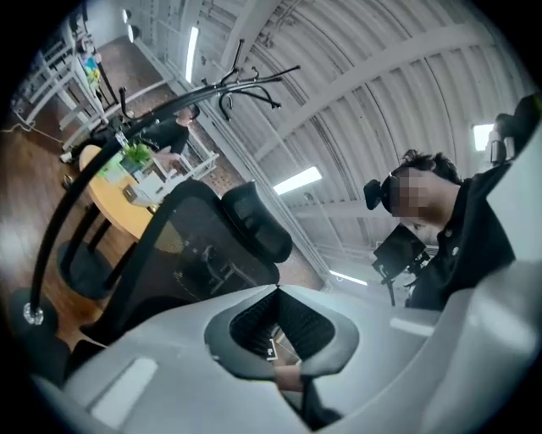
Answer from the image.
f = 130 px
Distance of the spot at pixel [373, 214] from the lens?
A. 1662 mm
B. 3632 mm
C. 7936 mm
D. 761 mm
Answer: A
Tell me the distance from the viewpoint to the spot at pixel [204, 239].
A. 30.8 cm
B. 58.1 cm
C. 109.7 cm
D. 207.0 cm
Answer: A
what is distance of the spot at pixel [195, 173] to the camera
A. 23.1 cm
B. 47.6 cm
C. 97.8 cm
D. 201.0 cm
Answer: D
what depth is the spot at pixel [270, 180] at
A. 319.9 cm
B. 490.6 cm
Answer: A
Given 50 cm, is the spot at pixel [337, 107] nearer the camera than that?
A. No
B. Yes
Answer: A
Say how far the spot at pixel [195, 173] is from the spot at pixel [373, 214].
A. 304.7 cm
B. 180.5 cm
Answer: A
